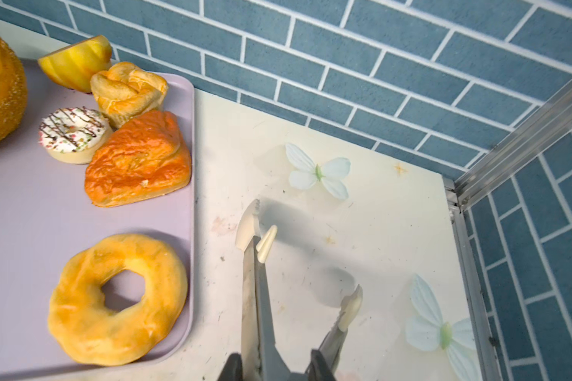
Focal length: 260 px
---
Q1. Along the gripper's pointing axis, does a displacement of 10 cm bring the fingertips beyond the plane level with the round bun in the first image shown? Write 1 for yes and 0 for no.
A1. 1

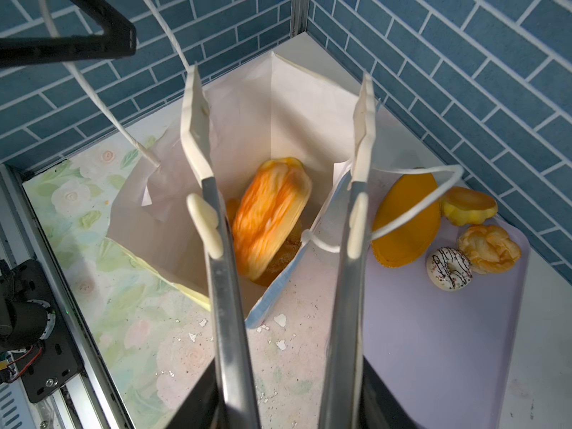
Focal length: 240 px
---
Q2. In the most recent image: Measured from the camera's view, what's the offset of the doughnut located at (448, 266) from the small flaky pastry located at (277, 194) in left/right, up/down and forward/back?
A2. 29.2 cm right / 9.8 cm down / 16.6 cm forward

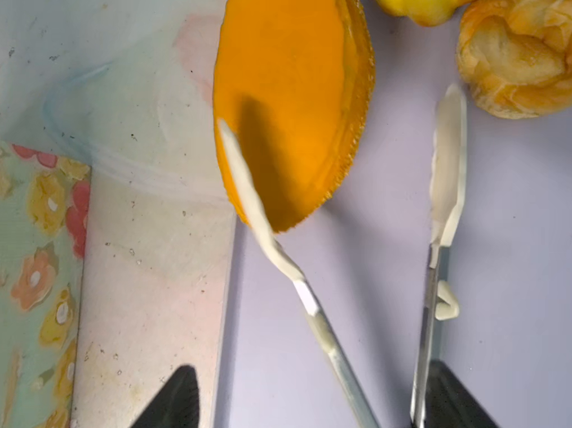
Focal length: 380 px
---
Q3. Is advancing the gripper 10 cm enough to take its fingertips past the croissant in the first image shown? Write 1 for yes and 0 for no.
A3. 0

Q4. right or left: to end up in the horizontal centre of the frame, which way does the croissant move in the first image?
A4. right

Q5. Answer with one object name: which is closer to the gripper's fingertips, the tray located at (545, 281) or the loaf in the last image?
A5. the loaf

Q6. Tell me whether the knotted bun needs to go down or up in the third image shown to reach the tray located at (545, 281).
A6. down

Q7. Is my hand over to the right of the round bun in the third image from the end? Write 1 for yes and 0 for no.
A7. 1

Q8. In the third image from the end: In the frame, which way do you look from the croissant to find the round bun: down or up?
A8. down

